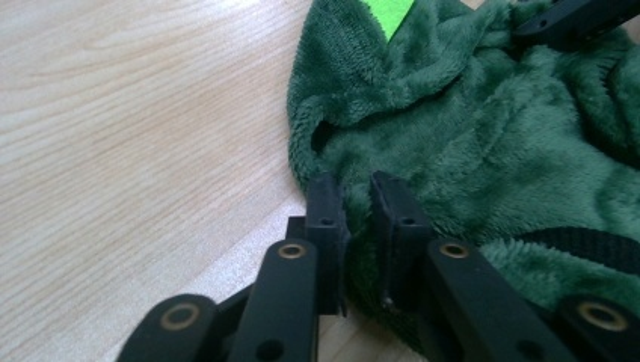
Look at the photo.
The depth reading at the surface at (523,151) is ten centimetres.
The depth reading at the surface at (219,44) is fourteen centimetres.
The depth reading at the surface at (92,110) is twelve centimetres.
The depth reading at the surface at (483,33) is thirteen centimetres.
